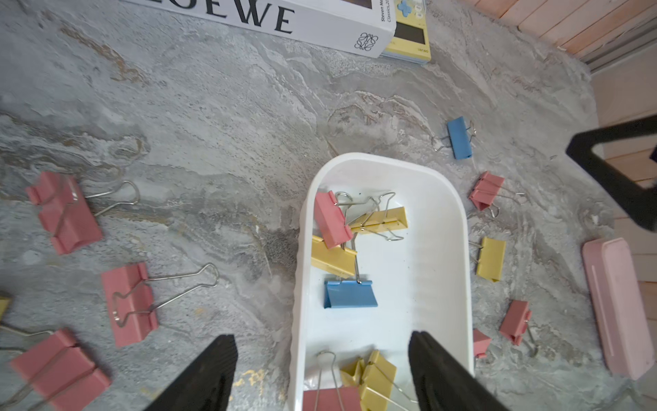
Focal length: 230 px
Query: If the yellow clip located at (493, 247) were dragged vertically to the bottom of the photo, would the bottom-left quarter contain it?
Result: no
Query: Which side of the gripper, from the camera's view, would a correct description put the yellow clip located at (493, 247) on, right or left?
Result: right
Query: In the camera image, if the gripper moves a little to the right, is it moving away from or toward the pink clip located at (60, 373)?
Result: away from
